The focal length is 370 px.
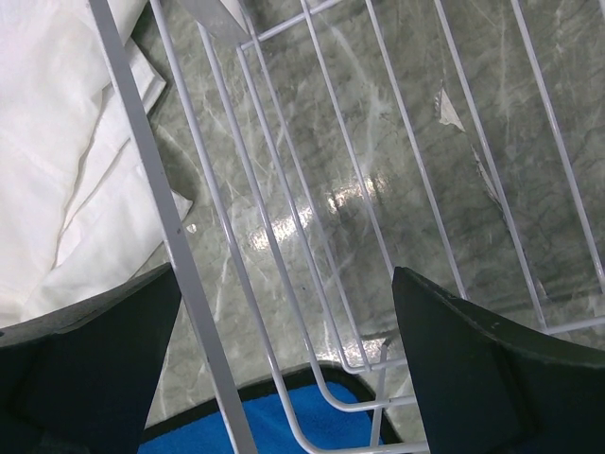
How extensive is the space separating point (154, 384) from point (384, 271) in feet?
0.462

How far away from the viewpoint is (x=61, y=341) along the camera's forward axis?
0.075 meters

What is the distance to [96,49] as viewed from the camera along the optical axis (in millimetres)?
231

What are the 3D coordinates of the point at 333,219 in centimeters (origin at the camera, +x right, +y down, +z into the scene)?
(1.9, -0.6, 22.6)

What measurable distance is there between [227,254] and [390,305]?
0.111 meters

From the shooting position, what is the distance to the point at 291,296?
0.756 ft

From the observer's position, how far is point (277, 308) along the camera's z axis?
244 millimetres

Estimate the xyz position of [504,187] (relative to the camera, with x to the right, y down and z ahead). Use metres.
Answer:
(0.108, -0.022, 0.196)

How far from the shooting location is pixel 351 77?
21.3 cm

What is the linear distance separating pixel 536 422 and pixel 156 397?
0.288 m

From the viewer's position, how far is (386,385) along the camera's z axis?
228 mm

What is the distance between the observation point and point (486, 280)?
0.204 meters

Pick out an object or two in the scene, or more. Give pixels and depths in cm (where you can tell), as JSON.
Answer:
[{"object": "blue mat", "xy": [282, 422]}, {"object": "crumpled white cloth", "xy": [57, 142], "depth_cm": 25.3}]

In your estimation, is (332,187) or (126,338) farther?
(332,187)

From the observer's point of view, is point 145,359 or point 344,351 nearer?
point 145,359

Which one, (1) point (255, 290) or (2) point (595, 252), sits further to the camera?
(1) point (255, 290)

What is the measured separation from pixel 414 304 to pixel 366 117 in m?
0.128

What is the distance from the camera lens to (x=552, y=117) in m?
0.168
